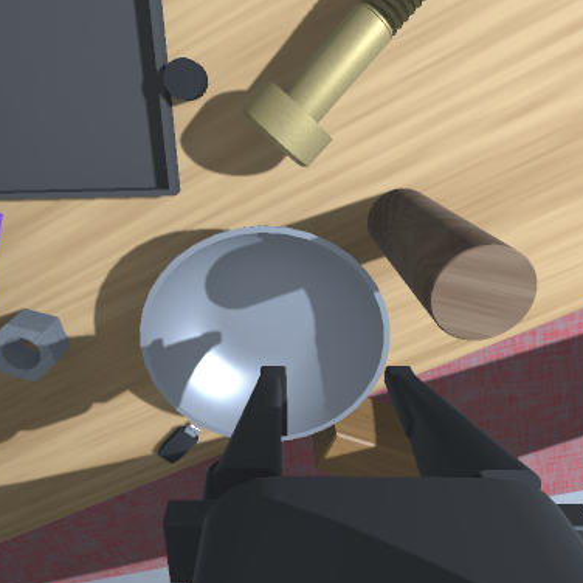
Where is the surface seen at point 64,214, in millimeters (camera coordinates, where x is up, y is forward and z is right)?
(39, 194, -116)

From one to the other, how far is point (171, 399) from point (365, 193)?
14.3cm

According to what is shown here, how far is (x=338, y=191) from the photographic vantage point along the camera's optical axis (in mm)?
197

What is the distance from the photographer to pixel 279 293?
8.52 inches

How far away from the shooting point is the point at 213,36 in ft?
0.534

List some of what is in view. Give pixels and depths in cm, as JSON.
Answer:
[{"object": "cap", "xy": [185, 79], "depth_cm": 15.7}, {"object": "plug", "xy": [179, 442], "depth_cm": 25.7}, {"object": "nut", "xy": [24, 355], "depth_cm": 22.2}, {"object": "bowl", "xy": [264, 323], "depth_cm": 22.4}, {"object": "block", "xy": [366, 444], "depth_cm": 21.9}, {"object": "bolt", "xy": [386, 6], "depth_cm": 14.0}]

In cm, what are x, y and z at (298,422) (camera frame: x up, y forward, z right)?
(-6.9, 22.6, 0.3)

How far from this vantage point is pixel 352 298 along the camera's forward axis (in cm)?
20.8

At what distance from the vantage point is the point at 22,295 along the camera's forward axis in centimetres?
21.3

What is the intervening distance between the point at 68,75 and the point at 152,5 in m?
0.050

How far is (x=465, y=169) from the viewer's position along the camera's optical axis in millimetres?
196

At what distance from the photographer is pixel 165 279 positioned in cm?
17.9

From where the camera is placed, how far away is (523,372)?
25.4 centimetres
